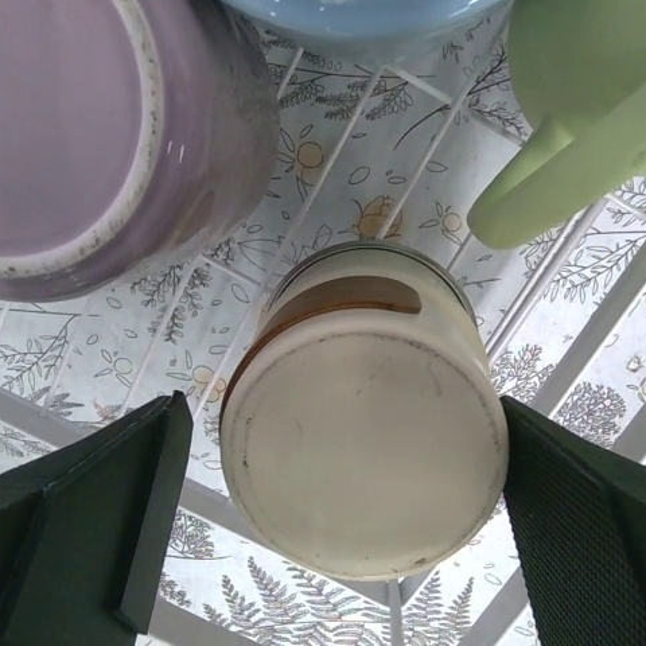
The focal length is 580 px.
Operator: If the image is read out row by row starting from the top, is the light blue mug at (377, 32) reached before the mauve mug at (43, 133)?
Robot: yes
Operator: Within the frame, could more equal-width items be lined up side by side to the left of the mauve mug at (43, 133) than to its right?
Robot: no
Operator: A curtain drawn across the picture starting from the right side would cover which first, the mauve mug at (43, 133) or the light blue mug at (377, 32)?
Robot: the light blue mug
